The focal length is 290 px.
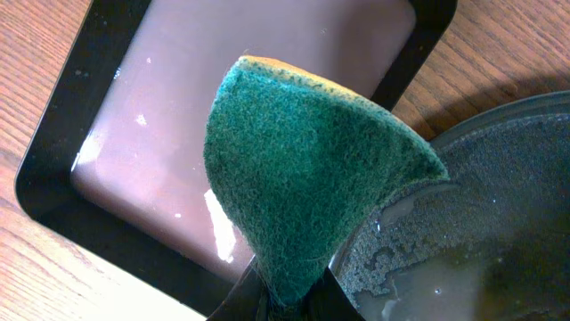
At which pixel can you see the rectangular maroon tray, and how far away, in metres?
(179, 117), 0.221 metres

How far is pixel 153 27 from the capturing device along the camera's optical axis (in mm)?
210

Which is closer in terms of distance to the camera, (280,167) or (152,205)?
(280,167)

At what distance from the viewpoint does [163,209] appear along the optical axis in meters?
0.235

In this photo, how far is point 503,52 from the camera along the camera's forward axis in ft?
0.675

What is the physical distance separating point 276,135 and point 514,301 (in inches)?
11.10

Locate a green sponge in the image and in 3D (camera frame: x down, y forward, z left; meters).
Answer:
[303, 179], at (0.004, 0.065, -0.004)

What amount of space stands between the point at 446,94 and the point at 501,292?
170mm

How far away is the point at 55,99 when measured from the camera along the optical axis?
18.1 cm

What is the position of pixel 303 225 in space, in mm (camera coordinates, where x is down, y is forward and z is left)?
(15, 67, -4)

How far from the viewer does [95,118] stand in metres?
0.223

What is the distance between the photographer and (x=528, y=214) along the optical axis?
0.729 ft

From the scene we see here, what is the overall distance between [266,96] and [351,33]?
16.7cm

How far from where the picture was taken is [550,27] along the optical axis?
0.202m

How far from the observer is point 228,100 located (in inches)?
2.68

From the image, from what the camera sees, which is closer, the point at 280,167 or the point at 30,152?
the point at 280,167

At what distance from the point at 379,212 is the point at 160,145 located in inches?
7.09

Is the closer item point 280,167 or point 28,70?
point 280,167

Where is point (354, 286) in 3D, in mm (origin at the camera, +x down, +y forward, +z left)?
(105, 240, -55)
